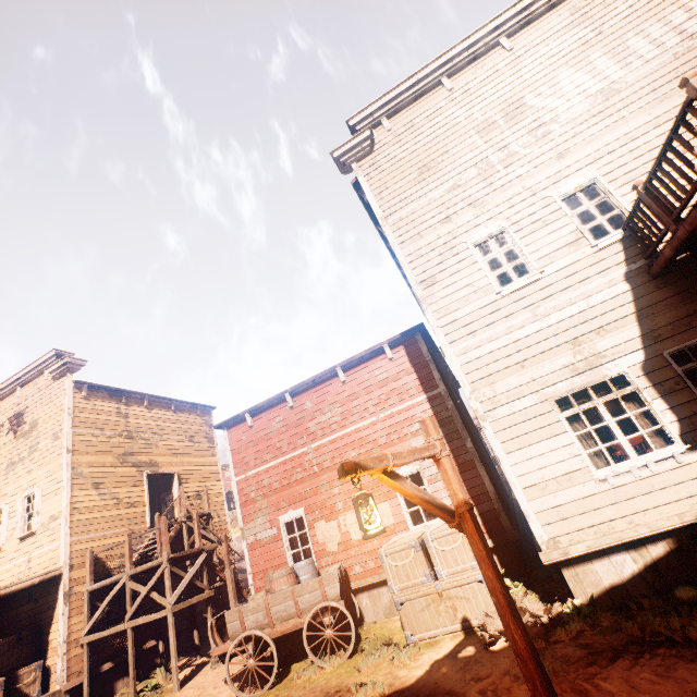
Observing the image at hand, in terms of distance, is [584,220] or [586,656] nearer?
[586,656]

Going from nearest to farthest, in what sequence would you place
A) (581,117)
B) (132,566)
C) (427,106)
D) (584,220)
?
(581,117) → (427,106) → (132,566) → (584,220)

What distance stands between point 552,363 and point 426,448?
4.07m

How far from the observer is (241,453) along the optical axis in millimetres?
12531

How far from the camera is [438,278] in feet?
27.1

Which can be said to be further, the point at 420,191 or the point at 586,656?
the point at 420,191

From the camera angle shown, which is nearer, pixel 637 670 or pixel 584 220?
pixel 637 670

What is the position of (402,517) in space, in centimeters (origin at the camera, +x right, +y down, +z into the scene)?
(151, 475, 978)

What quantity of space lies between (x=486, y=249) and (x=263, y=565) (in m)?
12.6

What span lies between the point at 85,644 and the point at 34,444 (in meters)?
7.75

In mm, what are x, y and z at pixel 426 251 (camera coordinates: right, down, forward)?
(1920, -2404, 8594)

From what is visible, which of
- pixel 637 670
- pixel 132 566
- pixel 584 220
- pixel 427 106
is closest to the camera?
pixel 637 670

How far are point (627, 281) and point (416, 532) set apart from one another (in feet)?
23.0

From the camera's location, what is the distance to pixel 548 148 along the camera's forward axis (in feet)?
26.6

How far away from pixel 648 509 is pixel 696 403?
1.93 metres

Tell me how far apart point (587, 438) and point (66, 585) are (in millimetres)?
15834

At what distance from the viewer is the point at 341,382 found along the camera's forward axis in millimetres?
11742

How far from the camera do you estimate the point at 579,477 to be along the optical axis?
6117 millimetres

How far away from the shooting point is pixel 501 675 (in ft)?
16.3

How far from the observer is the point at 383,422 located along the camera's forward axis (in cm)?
1079

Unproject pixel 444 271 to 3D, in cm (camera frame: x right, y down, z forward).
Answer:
(228, -182, 825)

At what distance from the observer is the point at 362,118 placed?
10.4m

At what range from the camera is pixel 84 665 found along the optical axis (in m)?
10.8
